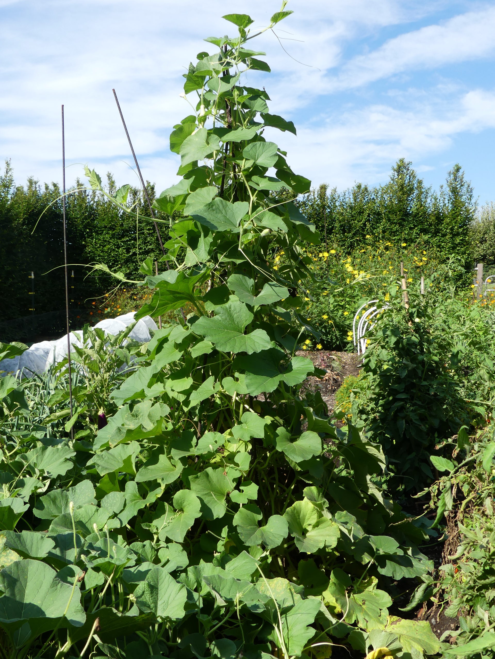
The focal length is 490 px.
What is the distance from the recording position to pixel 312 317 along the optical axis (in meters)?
6.77

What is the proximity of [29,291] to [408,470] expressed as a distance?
10504 millimetres

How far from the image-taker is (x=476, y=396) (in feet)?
9.71

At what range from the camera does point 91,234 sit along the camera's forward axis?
1258 cm

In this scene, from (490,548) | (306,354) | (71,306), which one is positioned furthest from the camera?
(71,306)

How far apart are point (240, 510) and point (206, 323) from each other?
0.50 m

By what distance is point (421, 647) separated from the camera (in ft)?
4.39

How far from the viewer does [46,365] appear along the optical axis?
3.49 meters

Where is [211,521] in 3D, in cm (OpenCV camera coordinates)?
(-10, 55, 141)

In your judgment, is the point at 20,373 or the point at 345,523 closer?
the point at 345,523

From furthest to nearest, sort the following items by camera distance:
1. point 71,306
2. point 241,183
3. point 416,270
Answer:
point 71,306, point 416,270, point 241,183

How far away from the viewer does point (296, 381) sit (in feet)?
4.12

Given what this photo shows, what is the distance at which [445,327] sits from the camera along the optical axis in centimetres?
315

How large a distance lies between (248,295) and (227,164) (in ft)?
1.48

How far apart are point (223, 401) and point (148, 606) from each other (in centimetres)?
65

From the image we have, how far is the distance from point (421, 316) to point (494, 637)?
197 centimetres

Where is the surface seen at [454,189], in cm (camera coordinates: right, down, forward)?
(669, -451, 1581)

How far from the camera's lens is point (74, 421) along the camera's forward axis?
1.86 m

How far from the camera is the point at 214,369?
4.97 feet

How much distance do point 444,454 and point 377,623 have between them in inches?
66.6

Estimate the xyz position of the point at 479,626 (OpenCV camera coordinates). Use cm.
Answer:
(58, 74, 123)

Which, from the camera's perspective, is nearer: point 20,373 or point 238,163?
point 238,163

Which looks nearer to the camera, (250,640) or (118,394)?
(250,640)
